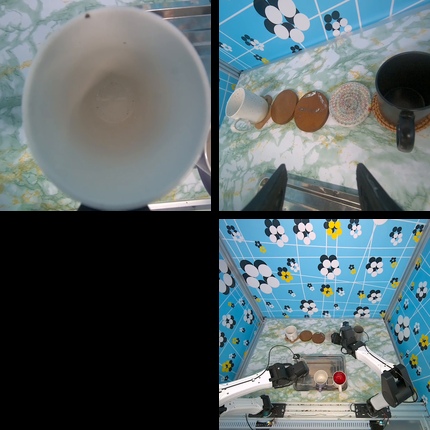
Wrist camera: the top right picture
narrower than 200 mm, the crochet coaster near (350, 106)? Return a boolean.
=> true
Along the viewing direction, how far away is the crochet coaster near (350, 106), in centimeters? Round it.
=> ~28 cm
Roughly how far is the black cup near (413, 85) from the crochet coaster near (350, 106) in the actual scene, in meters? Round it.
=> ~0.12 m
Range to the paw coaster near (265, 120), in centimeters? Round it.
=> ~41 cm
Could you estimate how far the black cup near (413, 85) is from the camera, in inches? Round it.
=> ~9 in
